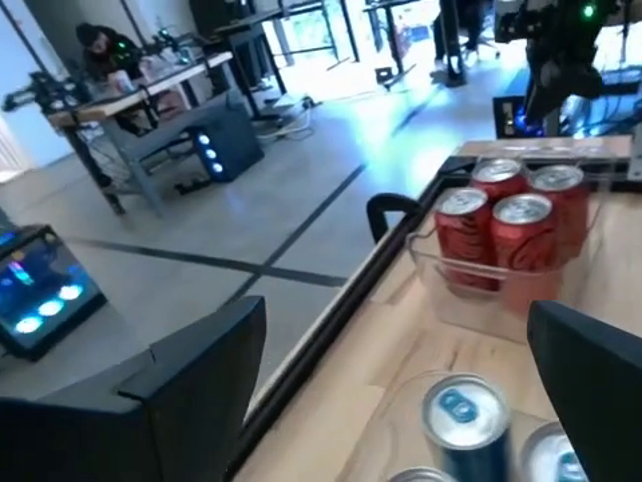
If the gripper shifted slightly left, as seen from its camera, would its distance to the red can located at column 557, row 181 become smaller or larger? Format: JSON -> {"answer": "larger"}
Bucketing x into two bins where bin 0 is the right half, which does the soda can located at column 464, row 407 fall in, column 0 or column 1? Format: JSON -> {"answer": "column 0"}
